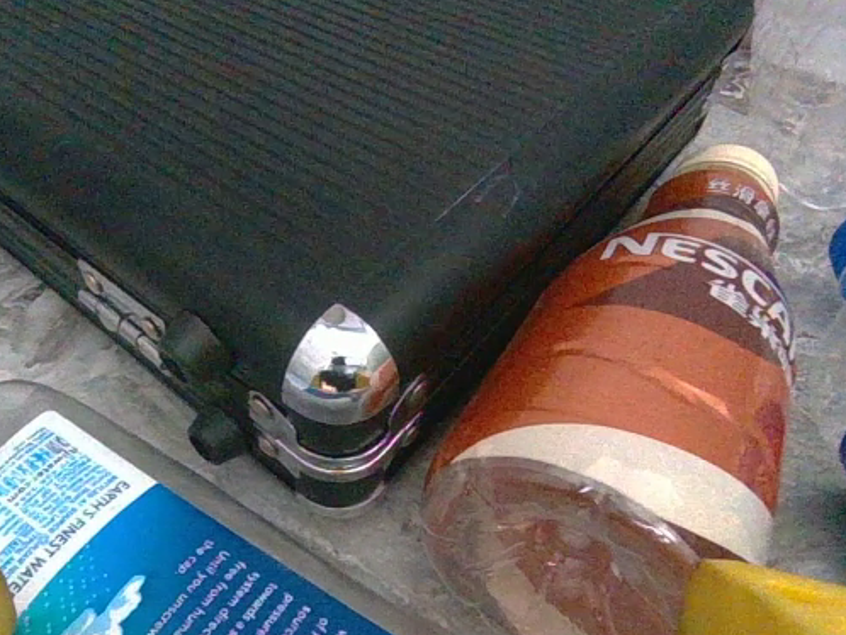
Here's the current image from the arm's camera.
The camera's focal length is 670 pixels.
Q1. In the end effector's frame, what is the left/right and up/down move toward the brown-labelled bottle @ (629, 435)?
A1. right 45 millimeters, then up 15 millimeters

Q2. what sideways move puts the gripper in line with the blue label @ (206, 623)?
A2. left 20 millimeters

